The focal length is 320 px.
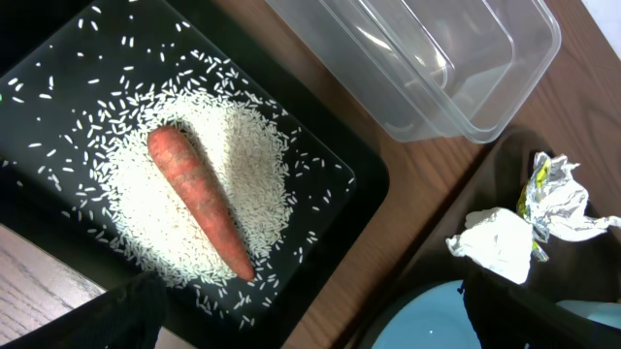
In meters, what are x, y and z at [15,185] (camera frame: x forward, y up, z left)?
(0.207, -0.007, 0.197)

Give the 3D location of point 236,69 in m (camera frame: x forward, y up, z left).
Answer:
(0.258, 0.087, 0.063)

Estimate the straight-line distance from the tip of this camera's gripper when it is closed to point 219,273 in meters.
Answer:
0.171

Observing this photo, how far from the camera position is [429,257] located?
0.306 metres

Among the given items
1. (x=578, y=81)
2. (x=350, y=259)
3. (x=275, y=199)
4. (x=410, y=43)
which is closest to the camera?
(x=275, y=199)

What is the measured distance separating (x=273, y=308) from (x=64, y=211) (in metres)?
0.167

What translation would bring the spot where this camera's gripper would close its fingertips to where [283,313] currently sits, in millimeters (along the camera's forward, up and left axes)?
(150, -74, 22)

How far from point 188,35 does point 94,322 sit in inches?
9.30

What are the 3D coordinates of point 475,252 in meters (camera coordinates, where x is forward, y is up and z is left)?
(0.300, -0.074, -0.156)

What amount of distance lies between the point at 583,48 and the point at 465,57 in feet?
0.740

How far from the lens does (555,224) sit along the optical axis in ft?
1.073

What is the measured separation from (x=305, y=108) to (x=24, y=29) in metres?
0.196

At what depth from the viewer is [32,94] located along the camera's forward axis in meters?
0.213

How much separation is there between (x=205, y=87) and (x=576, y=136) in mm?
442

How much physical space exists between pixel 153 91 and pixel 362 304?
251 mm

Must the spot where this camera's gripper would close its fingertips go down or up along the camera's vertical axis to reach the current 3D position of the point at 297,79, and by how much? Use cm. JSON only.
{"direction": "up", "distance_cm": 10.4}

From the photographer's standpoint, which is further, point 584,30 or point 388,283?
point 584,30

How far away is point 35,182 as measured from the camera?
21.1 centimetres

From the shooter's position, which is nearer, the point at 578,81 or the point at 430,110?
the point at 430,110

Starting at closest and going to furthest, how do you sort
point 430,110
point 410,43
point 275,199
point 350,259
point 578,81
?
point 430,110 → point 275,199 → point 350,259 → point 410,43 → point 578,81

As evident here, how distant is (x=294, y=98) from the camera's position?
25.4 centimetres

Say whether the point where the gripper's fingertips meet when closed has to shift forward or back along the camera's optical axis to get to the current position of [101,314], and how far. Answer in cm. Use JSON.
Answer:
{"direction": "back", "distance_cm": 2.7}

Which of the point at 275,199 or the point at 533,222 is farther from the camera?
the point at 533,222

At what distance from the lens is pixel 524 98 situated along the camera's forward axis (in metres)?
0.232

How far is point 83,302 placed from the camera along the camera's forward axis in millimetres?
220

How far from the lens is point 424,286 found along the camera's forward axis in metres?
0.292

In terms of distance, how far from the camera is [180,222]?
236 mm
